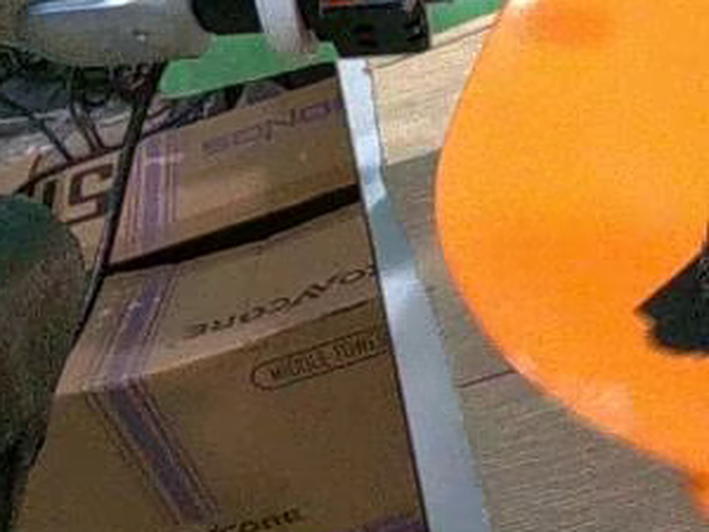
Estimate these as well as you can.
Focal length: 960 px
the point at (x=29, y=261) vs the point at (x=83, y=452) farther: The point at (x=83, y=452).
distance the point at (x=164, y=62) to the point at (x=190, y=384): 35 cm.
the point at (x=190, y=384) depth from viewpoint: 62 cm.
depth reading for the point at (x=164, y=62): 30 cm.
camera distance difference the point at (x=298, y=405) vs the point at (x=24, y=235): 54 cm.
